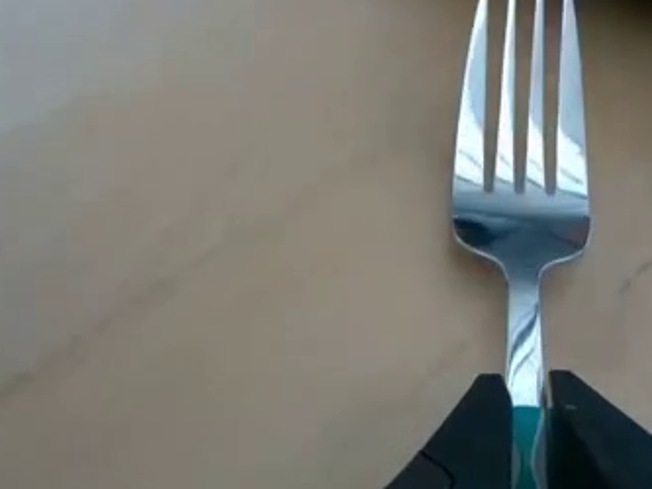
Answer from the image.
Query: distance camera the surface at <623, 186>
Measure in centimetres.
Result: Roughly 13.8 centimetres.
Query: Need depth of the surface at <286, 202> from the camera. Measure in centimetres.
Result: It's about 13.5 centimetres away.
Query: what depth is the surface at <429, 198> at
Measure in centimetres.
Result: Depth: 13.6 centimetres.
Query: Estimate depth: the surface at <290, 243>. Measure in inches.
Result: About 5.1 inches from the camera.
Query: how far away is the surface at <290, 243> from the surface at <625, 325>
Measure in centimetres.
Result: About 7.0 centimetres apart.
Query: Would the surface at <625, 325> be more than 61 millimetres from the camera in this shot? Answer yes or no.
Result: yes
